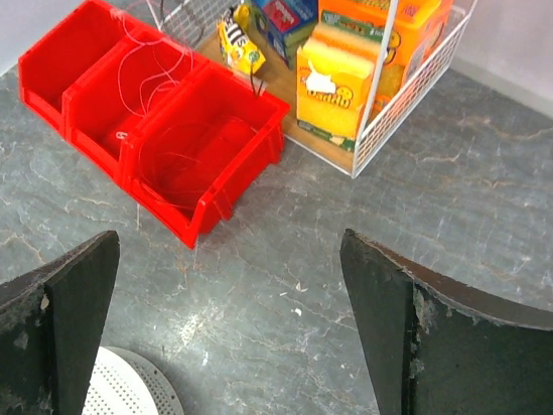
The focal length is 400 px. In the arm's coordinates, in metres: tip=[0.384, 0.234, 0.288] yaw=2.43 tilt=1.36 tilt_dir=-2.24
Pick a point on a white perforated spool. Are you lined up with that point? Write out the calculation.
White perforated spool: pixel (120, 404)
Spot straight below the gripper: (281, 335)
Error right in the picture ≈ -0.135 m
Error up in the picture ≈ -0.060 m
Picture right, in the arm's axes = (cos(yaw), sin(yaw)) = (cos(2.43), sin(2.43)) = (-0.757, 0.653)
Picture up, in the arm's axes = (-sin(yaw), cos(yaw)) = (-0.653, -0.757)
Move = error right × picture right + error up × picture up = -0.135 × (-0.757, 0.653) + (-0.060) × (-0.653, -0.757) = (0.141, -0.043) m
New position = tip + move = (0.384, 0.234) + (0.141, -0.043) = (0.525, 0.191) m
Distance to move = √(0.141² + (-0.043)²) = 0.147 m
Lined up (within 0.02 m)? 0.147 ≥ 0.02, so no
